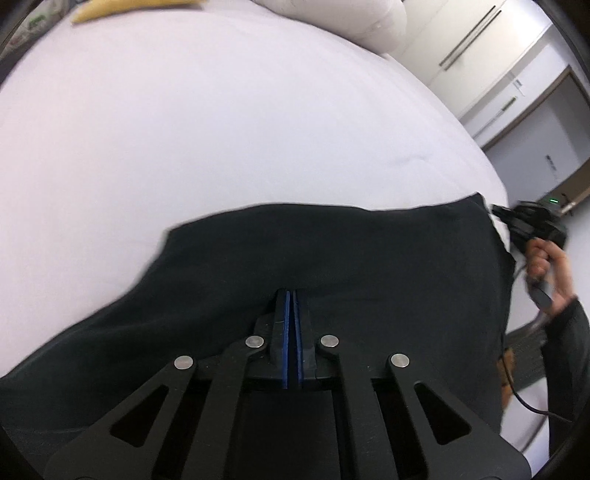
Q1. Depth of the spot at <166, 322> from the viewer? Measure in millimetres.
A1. 95 millimetres

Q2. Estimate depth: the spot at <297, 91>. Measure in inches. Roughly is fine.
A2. 10 inches

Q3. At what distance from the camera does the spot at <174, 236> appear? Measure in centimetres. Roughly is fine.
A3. 12 centimetres

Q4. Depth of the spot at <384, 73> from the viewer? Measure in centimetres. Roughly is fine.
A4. 57 centimetres

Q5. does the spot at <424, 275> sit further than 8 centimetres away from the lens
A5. yes

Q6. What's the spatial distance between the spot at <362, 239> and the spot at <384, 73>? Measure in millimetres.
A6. 735 millimetres

